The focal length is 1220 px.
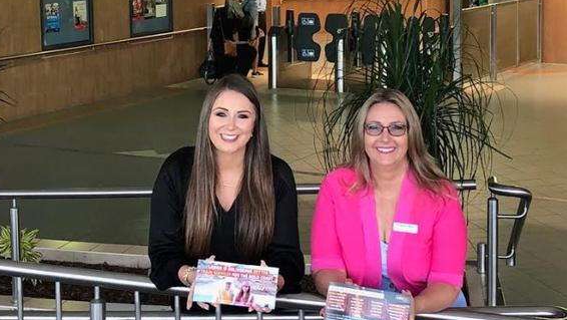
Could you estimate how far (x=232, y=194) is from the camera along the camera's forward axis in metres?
4.13

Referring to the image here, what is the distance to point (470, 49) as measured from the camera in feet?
51.0

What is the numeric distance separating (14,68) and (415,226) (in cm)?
1143

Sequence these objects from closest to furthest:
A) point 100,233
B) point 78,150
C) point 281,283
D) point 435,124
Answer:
point 281,283 → point 435,124 → point 100,233 → point 78,150

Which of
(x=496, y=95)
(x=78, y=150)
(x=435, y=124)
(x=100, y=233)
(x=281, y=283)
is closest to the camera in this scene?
(x=281, y=283)

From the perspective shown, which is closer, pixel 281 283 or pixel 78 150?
pixel 281 283

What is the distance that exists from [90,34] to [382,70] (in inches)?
394

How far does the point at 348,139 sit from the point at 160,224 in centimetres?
283

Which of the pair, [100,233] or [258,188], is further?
[100,233]

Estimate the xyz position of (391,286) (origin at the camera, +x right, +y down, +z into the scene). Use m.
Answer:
(0.36, 0.43, 4.12)

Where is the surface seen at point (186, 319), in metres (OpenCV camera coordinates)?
(-0.32, 0.53, 4.05)

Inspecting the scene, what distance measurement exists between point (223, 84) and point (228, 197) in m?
0.38

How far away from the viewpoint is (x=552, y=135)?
13722mm

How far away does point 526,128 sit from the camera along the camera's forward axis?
1413 cm

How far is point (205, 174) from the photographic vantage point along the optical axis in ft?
13.4

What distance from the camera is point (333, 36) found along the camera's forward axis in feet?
49.9

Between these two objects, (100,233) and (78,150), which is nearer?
(100,233)

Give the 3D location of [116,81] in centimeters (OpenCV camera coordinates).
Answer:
(-229, -107, 1669)

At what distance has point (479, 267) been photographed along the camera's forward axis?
22.3ft

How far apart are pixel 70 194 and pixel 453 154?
2.10 m

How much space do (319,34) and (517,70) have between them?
4383 millimetres

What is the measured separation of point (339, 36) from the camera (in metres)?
13.8

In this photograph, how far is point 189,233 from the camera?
13.3 feet
